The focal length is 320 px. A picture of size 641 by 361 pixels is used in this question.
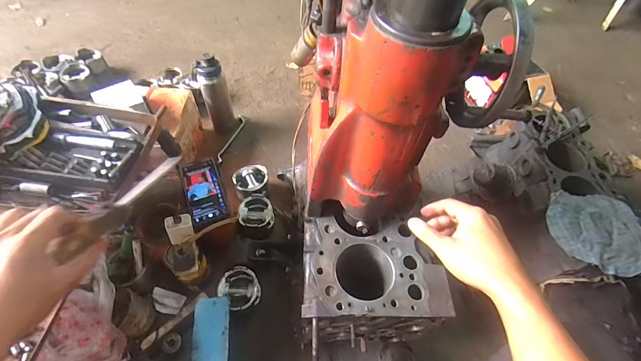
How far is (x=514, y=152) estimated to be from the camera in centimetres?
81.4

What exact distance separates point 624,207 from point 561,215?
0.446 ft

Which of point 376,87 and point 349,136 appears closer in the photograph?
point 376,87

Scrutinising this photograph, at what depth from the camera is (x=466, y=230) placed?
355mm

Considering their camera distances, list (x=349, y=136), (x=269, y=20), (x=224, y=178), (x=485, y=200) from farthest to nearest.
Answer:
(x=269, y=20) → (x=224, y=178) → (x=485, y=200) → (x=349, y=136)

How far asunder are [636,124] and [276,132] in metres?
1.43

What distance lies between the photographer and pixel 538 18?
1.64 metres

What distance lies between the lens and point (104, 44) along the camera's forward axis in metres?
1.30

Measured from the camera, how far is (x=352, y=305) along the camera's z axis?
0.48 meters

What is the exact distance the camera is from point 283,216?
2.878ft

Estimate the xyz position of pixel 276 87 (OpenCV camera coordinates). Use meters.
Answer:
(-0.169, -0.356, 1.208)

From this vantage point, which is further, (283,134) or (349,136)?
(283,134)

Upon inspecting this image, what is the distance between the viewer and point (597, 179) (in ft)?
2.25

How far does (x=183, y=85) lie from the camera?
3.550 feet

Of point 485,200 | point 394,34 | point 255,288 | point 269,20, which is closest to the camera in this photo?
point 394,34

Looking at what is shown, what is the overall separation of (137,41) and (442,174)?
1.32 metres

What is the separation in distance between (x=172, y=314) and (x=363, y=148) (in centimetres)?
62.4

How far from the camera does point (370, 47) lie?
0.29m

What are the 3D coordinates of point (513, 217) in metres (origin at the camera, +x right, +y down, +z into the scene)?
(0.461, 0.089, 0.753)

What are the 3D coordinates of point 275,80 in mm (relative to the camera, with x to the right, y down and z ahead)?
(-176, -390, 1231)

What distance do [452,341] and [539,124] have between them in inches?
21.99

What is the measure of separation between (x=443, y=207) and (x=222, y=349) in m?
0.54

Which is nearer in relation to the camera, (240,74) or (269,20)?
(240,74)
